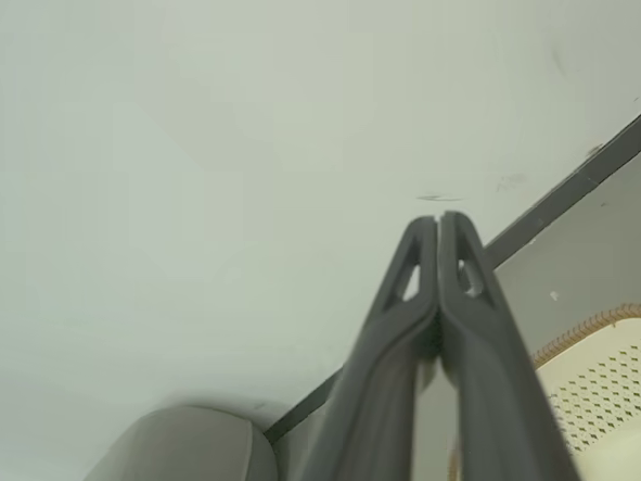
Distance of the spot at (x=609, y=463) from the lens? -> ~49.0 centimeters
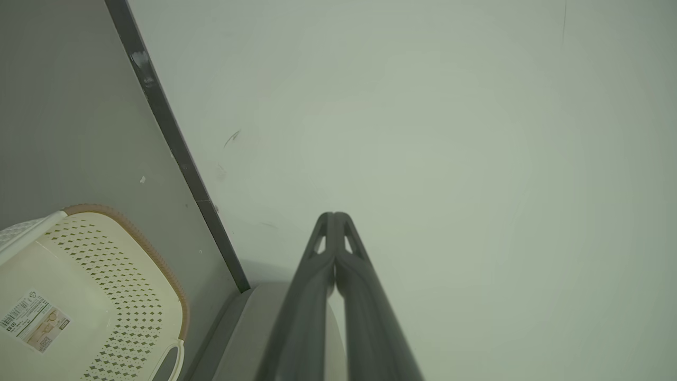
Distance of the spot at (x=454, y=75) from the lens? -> ~47.3 centimeters
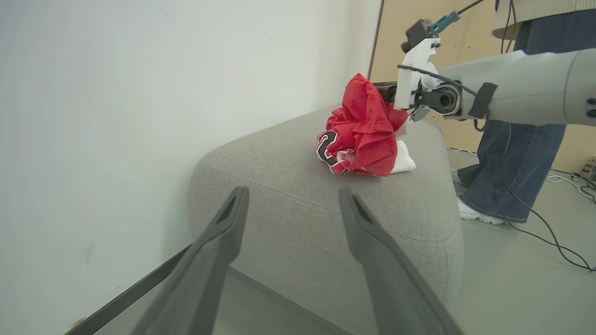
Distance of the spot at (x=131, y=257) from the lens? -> ~47.5 centimeters
